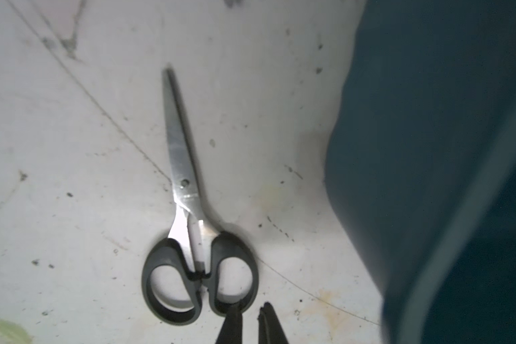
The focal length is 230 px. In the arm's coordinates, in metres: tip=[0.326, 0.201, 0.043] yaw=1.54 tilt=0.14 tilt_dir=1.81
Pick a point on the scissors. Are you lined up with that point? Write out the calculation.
Scissors: at (221, 245)
Where the gripper would land: (242, 267)
Offset right in the image ≈ -0.011 m
Offset up in the image ≈ 0.017 m
Image right, in the arm's axes = (cos(yaw), sin(yaw)) = (cos(1.54), sin(1.54)) = (0.031, 1.000)
Image up, in the arm's axes = (-sin(yaw), cos(yaw)) = (-1.000, 0.031)
Move = offset right * image right + offset up * image up = -0.011 * (0.031, 1.000) + 0.017 * (-1.000, 0.031) = (-0.017, -0.010) m
New position = tip + move = (0.326, 0.201) + (-0.017, -0.010) = (0.309, 0.191) m
Length of the move = sqrt((-0.017)^2 + (-0.010)^2) = 0.01972 m
Lined up (within 0.02 m)? 0.01972 < 0.02, so yes
